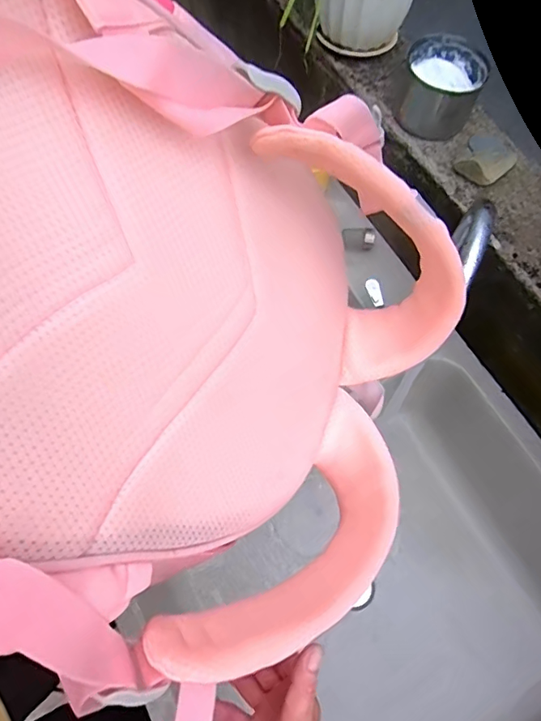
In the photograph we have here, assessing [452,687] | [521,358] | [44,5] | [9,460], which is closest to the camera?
[9,460]

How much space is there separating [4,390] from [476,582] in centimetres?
80.0

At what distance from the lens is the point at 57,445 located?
210 millimetres

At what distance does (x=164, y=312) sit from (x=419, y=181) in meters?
0.503

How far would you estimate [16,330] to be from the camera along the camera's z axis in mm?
198

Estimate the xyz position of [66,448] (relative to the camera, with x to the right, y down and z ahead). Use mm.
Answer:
(-93, 40, 213)

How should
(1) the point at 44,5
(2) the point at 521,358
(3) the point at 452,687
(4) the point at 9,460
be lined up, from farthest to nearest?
(3) the point at 452,687
(2) the point at 521,358
(1) the point at 44,5
(4) the point at 9,460

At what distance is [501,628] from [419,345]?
0.578m

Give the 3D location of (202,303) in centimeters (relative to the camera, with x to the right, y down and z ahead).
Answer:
(-3.9, -3.2, 26.5)

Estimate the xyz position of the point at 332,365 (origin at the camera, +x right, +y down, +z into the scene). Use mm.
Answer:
(50, 4, 379)

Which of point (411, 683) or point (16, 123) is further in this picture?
point (411, 683)

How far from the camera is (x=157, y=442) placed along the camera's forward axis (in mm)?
251

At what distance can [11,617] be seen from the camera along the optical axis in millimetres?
171

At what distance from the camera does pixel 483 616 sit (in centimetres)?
72.4

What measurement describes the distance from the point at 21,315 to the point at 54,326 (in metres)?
0.014

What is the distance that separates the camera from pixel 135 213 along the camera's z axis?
23.7 cm

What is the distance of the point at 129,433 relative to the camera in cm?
23.9

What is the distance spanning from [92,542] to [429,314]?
27.8cm

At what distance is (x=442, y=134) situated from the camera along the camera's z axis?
62.5 centimetres

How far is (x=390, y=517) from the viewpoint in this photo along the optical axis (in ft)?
1.118

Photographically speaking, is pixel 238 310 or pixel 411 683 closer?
pixel 238 310

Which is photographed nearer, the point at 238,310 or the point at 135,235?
the point at 135,235

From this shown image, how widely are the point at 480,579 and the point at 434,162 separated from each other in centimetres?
64.6
